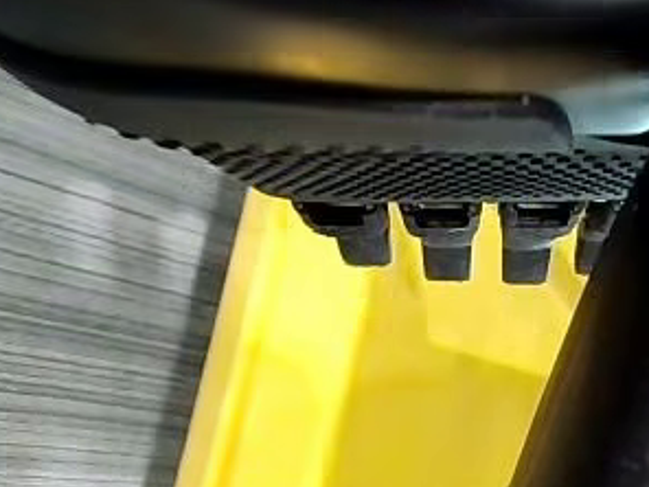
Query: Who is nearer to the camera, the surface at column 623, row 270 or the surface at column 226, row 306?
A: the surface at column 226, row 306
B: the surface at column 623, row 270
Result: B
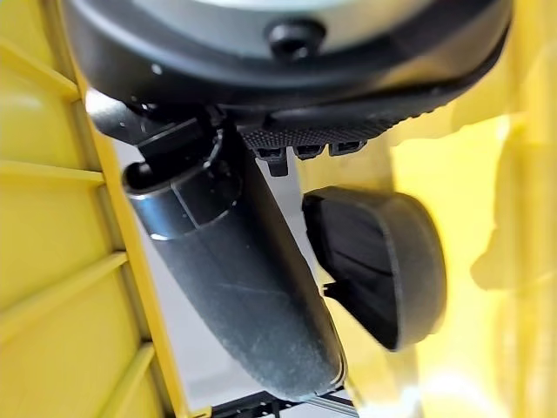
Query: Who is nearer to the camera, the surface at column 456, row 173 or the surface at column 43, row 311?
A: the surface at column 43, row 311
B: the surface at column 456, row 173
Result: B
